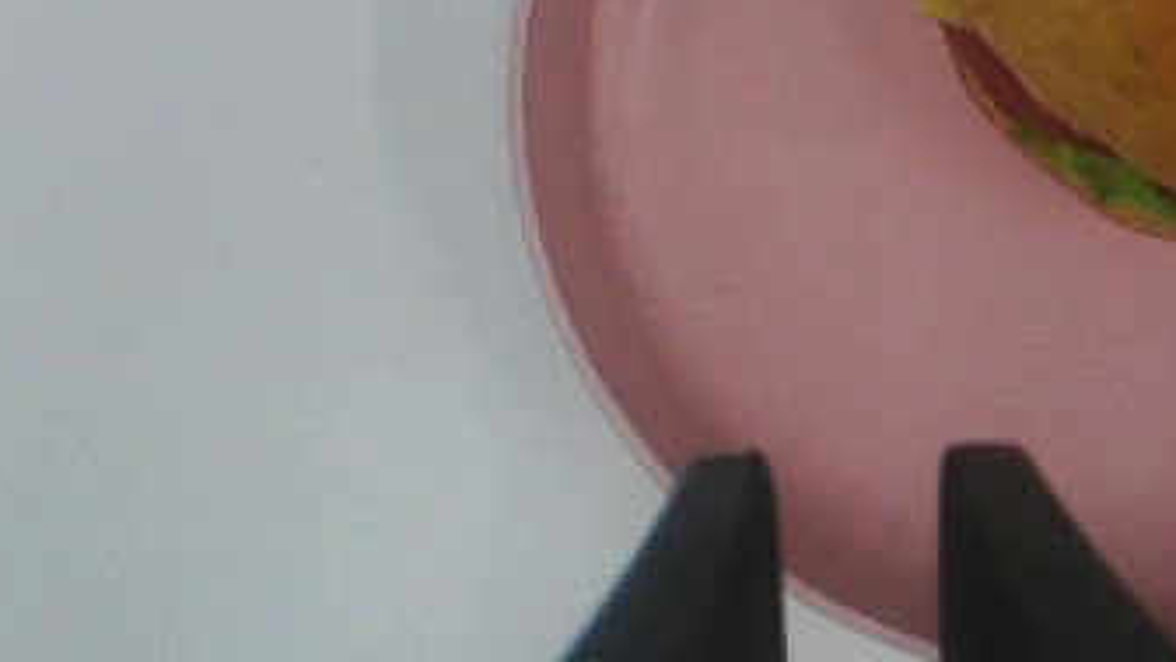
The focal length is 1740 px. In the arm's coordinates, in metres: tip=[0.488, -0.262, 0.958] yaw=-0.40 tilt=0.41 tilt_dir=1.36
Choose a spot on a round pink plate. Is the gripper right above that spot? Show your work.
Round pink plate: pixel (806, 264)
Going straight down, the gripper lands at: (890, 330)
Error right in the image ≈ -0.016 m
Error up in the image ≈ 0.013 m
Image right, in the arm's axes = (cos(yaw), sin(yaw)) = (cos(-0.40), sin(-0.40)) = (0.921, -0.389)
Image up, in the arm's axes = (-sin(yaw), cos(yaw)) = (0.389, 0.921)
Move = error right * image right + error up * image up = -0.016 * (0.921, -0.389) + 0.013 * (0.389, 0.921) = (-0.010, 0.018) m
New position = tip + move = (0.488, -0.262) + (-0.010, 0.018) = (0.478, -0.244) m
Distance to move = sqrt((-0.010)^2 + 0.018^2) = 0.021 m
Lined up (within 0.02 m)? 0.021 >= 0.02, so no
